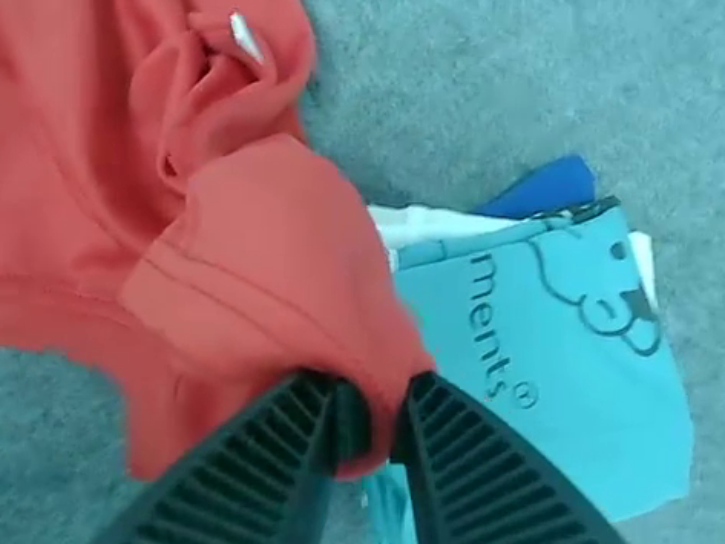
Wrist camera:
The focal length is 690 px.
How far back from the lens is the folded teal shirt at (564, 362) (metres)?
Close to 0.313 m.
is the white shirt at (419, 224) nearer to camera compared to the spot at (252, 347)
No
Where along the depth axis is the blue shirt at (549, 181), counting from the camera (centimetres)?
Somewhere near 37.2 cm.
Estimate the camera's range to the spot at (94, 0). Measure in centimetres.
24.9 cm or so.
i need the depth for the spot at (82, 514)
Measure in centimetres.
That's 28.9 cm.
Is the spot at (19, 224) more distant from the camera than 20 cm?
Yes
